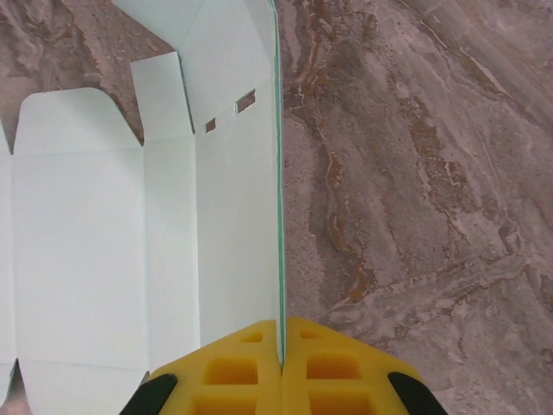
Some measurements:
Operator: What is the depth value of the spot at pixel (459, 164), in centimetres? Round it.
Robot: around 31 cm
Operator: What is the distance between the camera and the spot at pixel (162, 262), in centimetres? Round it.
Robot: around 21 cm
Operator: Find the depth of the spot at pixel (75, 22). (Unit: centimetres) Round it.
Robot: around 29 cm
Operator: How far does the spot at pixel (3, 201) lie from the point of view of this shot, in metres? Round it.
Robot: around 0.23 m
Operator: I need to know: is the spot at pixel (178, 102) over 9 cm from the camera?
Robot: yes
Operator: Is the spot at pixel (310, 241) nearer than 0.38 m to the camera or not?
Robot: yes
